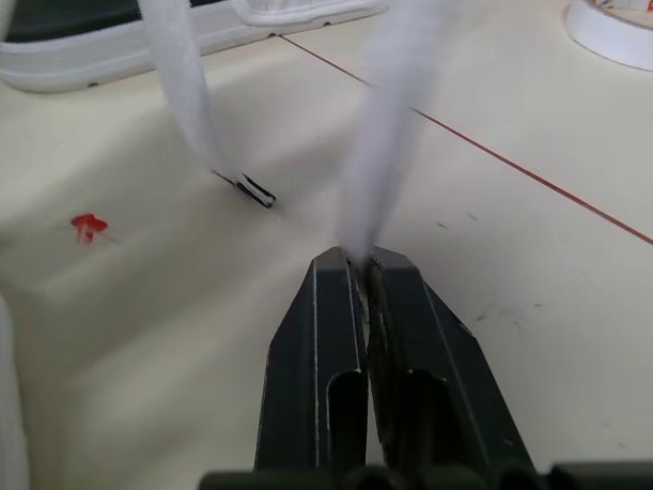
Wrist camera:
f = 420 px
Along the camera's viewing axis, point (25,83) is 191 mm out.
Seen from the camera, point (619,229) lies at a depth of 160 mm.
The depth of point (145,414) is 105 mm.
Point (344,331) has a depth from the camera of 67 mm.
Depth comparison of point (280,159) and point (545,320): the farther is point (280,159).
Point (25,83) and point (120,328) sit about 146 mm from each other.
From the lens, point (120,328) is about 121 mm away.
